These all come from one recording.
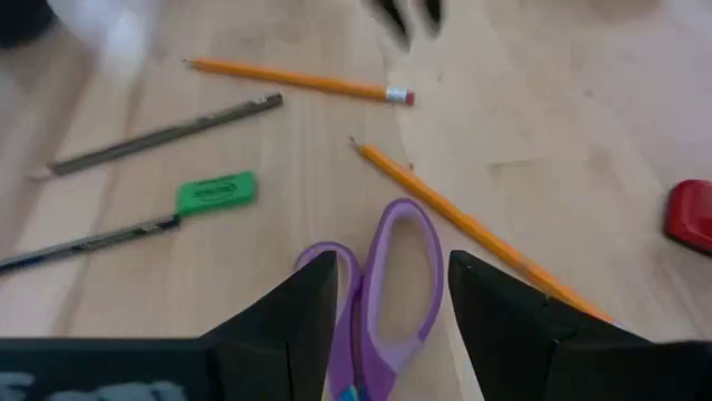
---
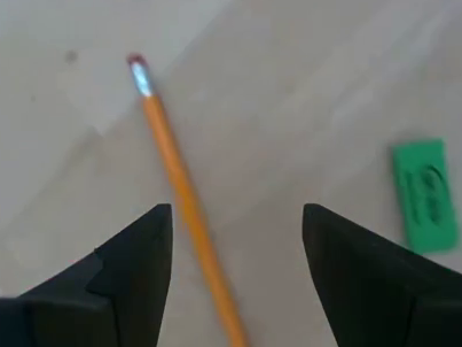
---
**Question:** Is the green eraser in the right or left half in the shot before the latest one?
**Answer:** left

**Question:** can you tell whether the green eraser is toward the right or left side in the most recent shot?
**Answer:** right

